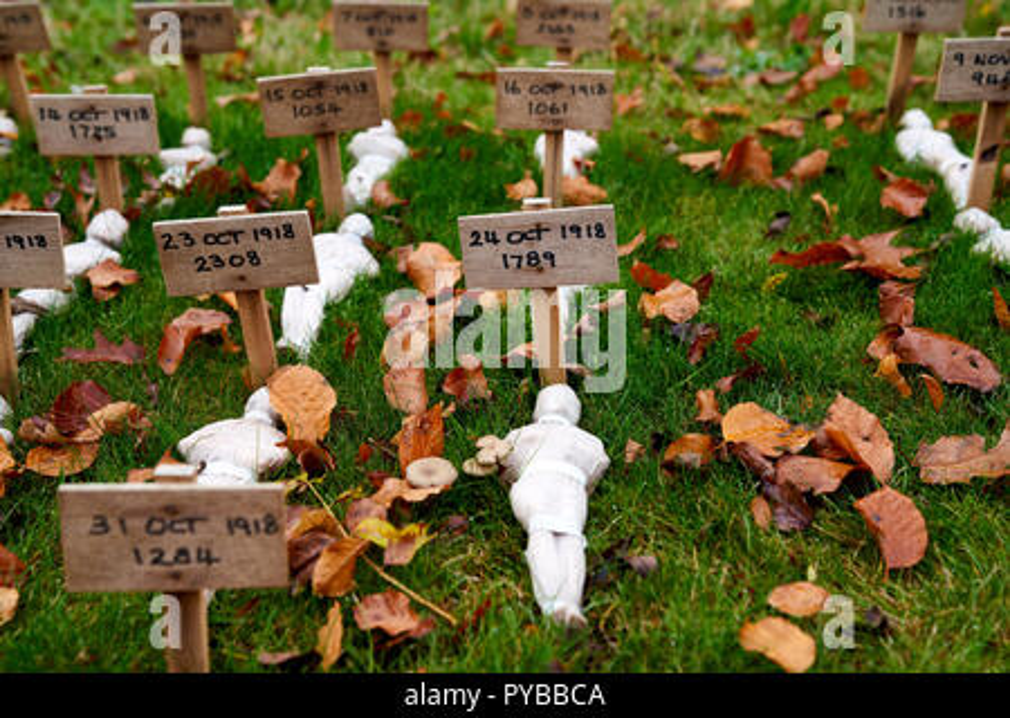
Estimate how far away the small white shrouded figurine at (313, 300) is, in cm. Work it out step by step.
Edges: (373, 229), (277, 342)
Real span ~ 41.2 cm
Span in pixels = sqrt((373 - 277)**2 + (342 - 229)**2) = 148 px
Focal length ~ 920 px
Depth = focal length * real span / span in pixels = 920 * 41.2 / 148 = 256.1 cm
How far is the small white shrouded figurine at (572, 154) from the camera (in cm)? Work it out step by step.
Edges: (533, 150), (599, 150)
Real span ~ 24.3 cm
Span in pixels = 599 - 533 = 66 px
Depth = focal length * real span / span in pixels = 920 * 24.3 / 66 = 338.7 cm
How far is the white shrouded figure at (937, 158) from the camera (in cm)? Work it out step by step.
Edges: (900, 120), (969, 186)
Real span ~ 33.6 cm
Span in pixels = sqrt((969 - 900)**2 + (186 - 120)**2) = 95 px
Depth = focal length * real span / span in pixels = 920 * 33.6 / 95 = 325.4 cm
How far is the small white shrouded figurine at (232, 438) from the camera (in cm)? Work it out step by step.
Edges: (178, 453), (269, 394)
Real span ~ 22.4 cm
Span in pixels = sqrt((269 - 178)**2 + (453 - 394)**2) = 108 px
Depth = focal length * real span / span in pixels = 920 * 22.4 / 108 = 190.8 cm
